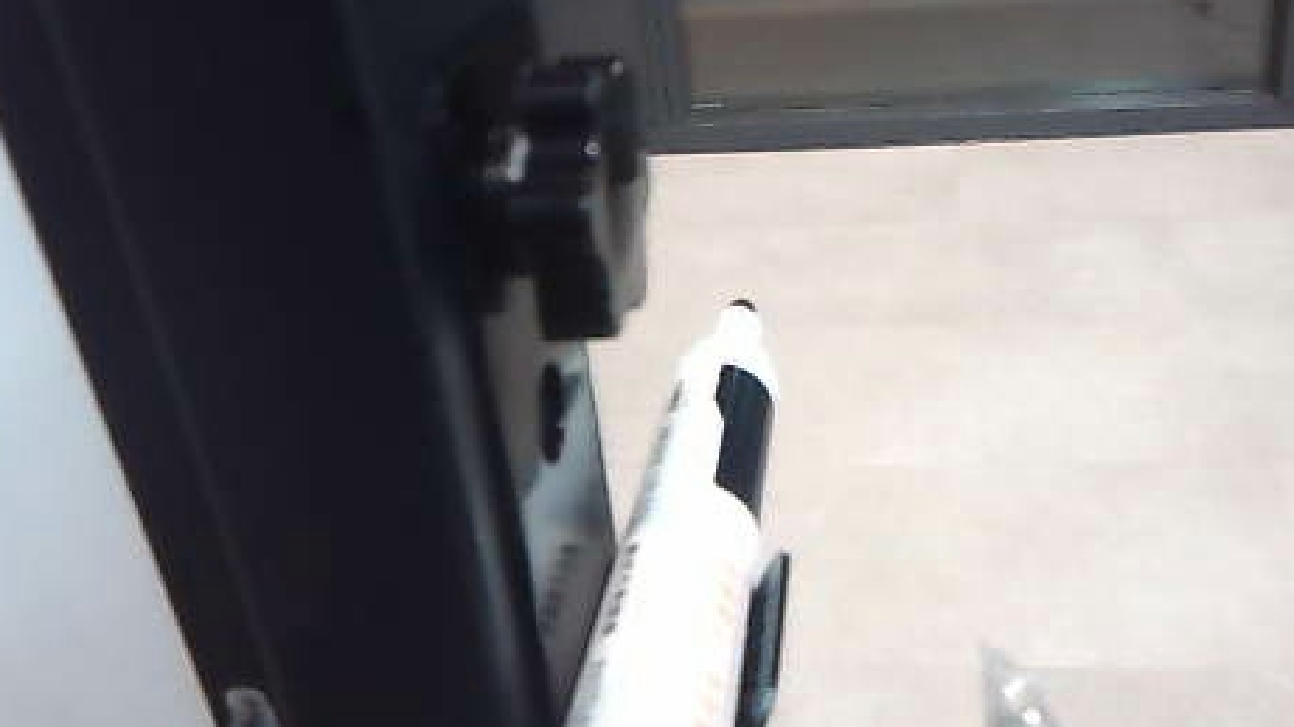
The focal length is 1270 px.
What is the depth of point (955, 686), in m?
1.176
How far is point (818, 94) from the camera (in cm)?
223.0
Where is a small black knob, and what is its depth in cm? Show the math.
Location: (571, 161)
Edges: (556, 63), (580, 334)
Span in pixels = √((580 - 556)² + (334 - 63)²) = 272 px
True span ≈ 2.1 cm
Depth = focal length × true span / span in pixels = 1270 × 2.1 / 272 = 9.8 cm
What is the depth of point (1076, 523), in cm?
135.3
